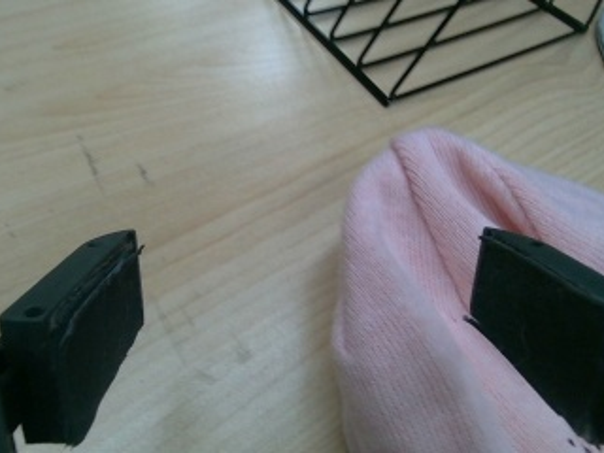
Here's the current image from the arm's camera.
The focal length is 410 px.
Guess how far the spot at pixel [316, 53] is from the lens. approximately 10.4 in
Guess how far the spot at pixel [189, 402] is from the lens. approximately 5.6 in
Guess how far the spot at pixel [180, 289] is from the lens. approximately 6.5 in
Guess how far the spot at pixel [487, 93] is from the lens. approximately 10.4 in
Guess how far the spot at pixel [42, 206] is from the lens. approximately 7.0 in
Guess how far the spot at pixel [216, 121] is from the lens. approximately 8.7 in
